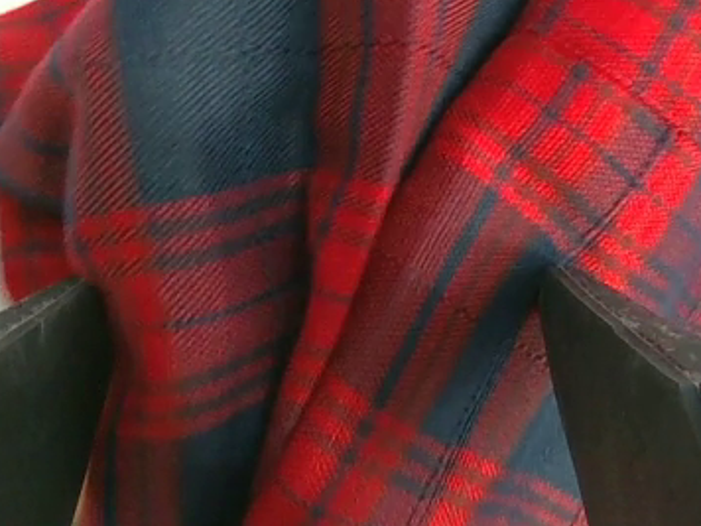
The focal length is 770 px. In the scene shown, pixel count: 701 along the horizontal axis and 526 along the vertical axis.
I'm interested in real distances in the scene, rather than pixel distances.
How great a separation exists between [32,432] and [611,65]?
0.368 feet

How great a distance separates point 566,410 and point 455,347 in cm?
2.4

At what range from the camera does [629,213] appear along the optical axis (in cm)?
13.9

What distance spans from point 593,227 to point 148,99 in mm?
79

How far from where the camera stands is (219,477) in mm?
125

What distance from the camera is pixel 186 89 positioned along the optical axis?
0.364 ft

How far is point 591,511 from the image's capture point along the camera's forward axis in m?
0.126

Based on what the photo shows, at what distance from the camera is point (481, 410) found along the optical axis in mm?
139

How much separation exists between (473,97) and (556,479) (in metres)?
0.079

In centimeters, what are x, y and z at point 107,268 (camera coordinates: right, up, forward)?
(-3.6, -0.1, 11.6)

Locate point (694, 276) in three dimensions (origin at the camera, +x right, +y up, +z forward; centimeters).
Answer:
(7.1, -0.3, 15.8)

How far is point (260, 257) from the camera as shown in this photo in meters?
0.122

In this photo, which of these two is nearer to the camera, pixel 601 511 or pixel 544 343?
pixel 601 511

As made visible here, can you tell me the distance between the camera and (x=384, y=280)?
0.414 ft

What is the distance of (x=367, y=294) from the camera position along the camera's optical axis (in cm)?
12.6

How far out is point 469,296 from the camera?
0.430ft

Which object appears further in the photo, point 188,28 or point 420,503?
point 420,503

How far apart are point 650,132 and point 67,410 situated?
112 mm

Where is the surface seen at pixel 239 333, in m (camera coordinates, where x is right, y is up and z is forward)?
(-0.017, -0.011, 0.122)

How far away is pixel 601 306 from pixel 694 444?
0.037 meters
